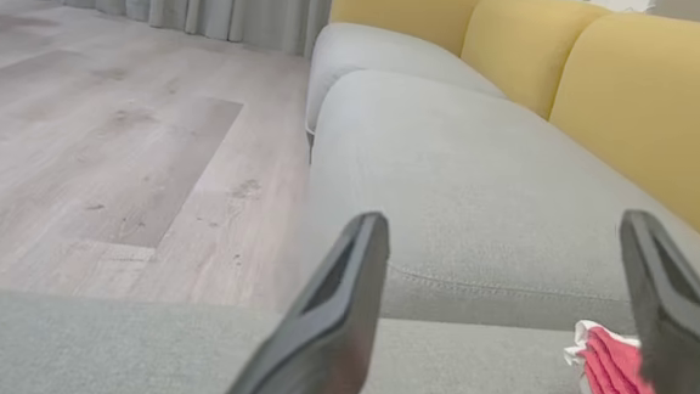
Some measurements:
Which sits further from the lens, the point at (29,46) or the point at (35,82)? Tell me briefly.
The point at (29,46), by depth.
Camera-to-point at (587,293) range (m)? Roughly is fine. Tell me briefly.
Roughly 0.6 meters.
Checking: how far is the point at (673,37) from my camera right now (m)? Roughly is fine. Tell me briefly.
Estimated at 1.1 meters.
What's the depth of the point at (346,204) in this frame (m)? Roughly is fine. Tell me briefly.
0.7 meters from the camera.
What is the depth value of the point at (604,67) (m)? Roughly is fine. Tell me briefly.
It's 1.3 meters away.
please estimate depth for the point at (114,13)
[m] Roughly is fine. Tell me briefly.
About 3.5 meters.
